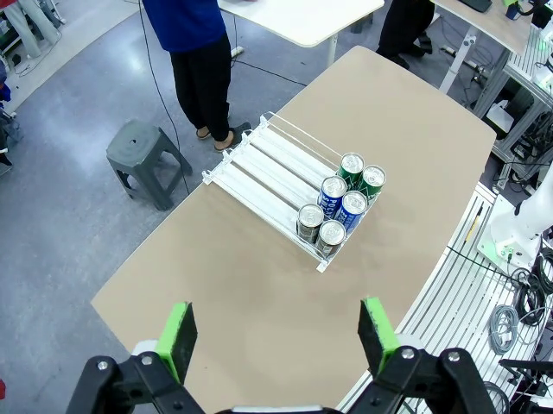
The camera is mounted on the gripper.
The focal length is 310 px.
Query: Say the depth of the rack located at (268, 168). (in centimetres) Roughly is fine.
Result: 79 cm
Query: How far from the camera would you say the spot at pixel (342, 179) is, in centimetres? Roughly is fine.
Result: 63 cm
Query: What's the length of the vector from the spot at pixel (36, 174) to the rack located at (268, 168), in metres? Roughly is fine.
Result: 2.09 m
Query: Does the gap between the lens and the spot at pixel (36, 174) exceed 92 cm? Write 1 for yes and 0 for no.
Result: 1
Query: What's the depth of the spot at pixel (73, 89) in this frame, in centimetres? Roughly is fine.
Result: 220 cm
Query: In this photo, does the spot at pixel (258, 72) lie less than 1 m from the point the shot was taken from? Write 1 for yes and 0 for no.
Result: 0
